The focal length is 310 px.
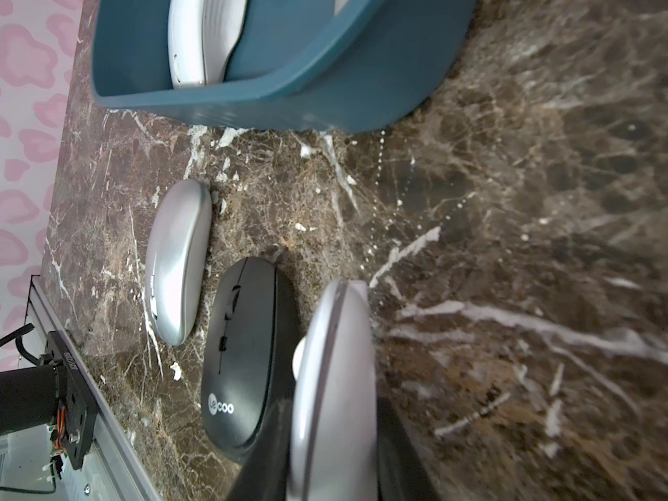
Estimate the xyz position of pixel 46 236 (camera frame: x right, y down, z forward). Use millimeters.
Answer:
(-548, -25, 574)

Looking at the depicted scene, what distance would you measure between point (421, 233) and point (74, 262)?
1.606 ft

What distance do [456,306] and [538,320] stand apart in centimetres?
2.5

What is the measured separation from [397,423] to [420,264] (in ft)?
0.20

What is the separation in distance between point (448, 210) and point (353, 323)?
0.07 m

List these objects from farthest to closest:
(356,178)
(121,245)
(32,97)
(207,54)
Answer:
1. (32,97)
2. (121,245)
3. (207,54)
4. (356,178)

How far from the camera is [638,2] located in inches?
3.61

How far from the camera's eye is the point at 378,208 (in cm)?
14.0

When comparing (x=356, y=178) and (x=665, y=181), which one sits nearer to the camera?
(x=665, y=181)

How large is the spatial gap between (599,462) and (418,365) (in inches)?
2.19

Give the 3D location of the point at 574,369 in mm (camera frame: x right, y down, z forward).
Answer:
(72, 33, 96)

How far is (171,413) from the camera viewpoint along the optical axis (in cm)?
23.5

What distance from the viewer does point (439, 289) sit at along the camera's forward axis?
12.2 centimetres

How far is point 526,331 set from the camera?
10.4 cm

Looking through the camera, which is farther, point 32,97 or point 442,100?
point 32,97

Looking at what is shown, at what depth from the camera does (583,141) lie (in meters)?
0.10

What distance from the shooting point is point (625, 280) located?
3.57 inches

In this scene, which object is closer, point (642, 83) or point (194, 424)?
point (642, 83)

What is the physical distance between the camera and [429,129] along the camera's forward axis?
0.419 ft

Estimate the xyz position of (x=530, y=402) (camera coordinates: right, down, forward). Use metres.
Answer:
(0.063, 0.045, 0.102)

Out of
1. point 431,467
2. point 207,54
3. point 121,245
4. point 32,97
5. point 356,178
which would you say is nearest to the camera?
point 431,467

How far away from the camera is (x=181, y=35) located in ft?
0.67

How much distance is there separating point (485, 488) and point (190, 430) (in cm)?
19.3
